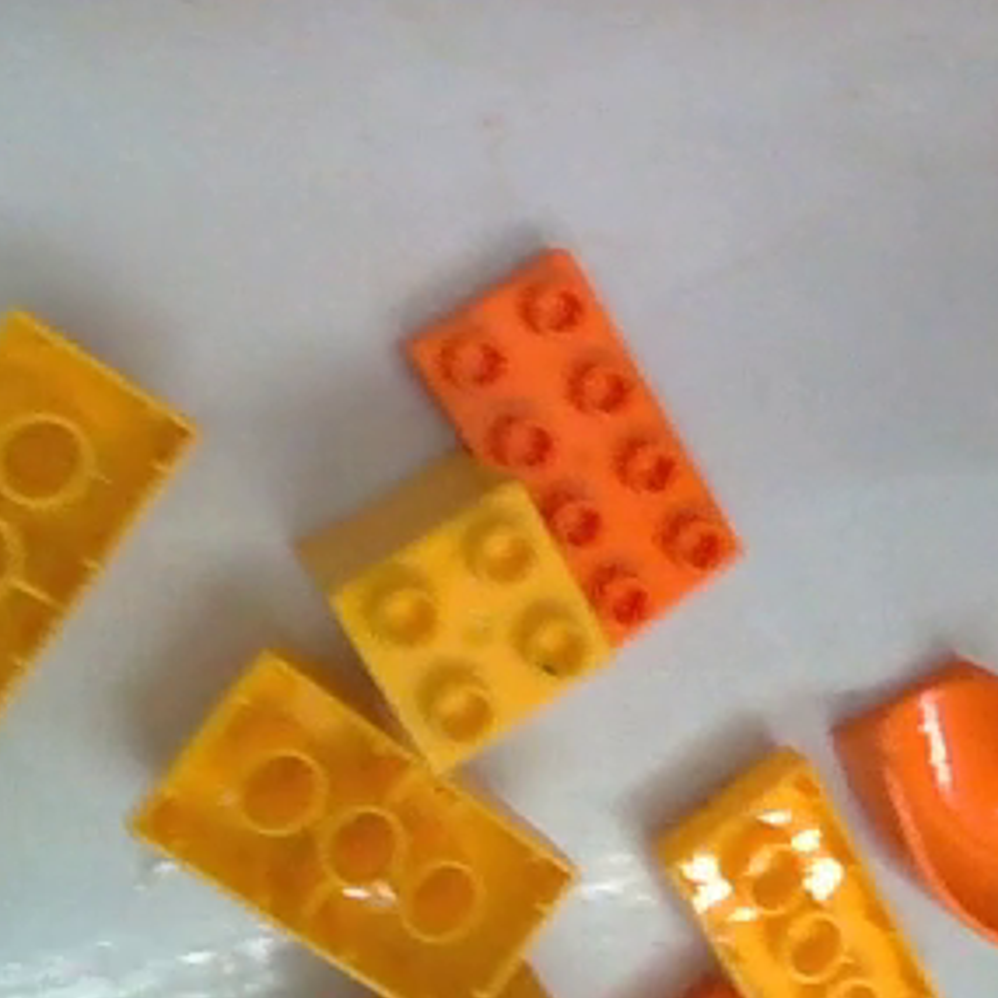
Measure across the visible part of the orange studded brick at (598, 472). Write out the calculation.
Actual size ≈ 6.3 cm
Edge pixels: (479, 293), (681, 596)
Apparent size = √((681 - 479)² + (596 - 293)²) = 364 px
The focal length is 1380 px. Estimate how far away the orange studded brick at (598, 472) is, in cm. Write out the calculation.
Depth = focal length × actual size / apparent size = 1380 × 6.3 / 364 = 23.9 cm
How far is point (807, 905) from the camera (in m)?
0.25
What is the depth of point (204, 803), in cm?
19.9
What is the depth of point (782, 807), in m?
0.25
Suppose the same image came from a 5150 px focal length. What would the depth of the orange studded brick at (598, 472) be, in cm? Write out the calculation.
Depth = focal length × actual size / apparent size = 5150 × 6.3 / 364 = 89.1 cm
